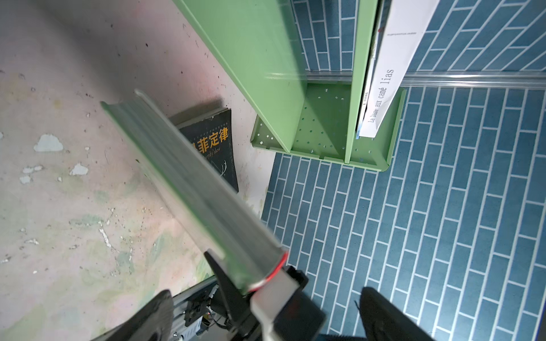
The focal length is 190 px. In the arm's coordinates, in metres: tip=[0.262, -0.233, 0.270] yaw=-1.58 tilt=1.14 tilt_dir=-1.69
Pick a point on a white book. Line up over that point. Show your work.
White book: pixel (410, 14)
Spot straight below the gripper: (20, 182)
Error right in the image ≈ 0.129 m
Error up in the image ≈ 0.115 m
Image right, in the arm's axes = (cos(yaw), sin(yaw)) = (cos(-1.58), sin(-1.58)) = (-0.009, -1.000)
Image up, in the arm's axes = (-sin(yaw), cos(yaw)) = (1.000, -0.009)
Move = error right × image right + error up × image up = 0.129 × (-0.009, -1.000) + 0.115 × (1.000, -0.009) = (0.114, -0.130) m
New position = tip + move = (0.262, -0.233) + (0.114, -0.130) = (0.376, -0.363) m
Distance to move = √(0.114² + (-0.130)²) = 0.173 m
Lined up to begin with (within 0.02 m)? 0.173 ≥ 0.02, so no
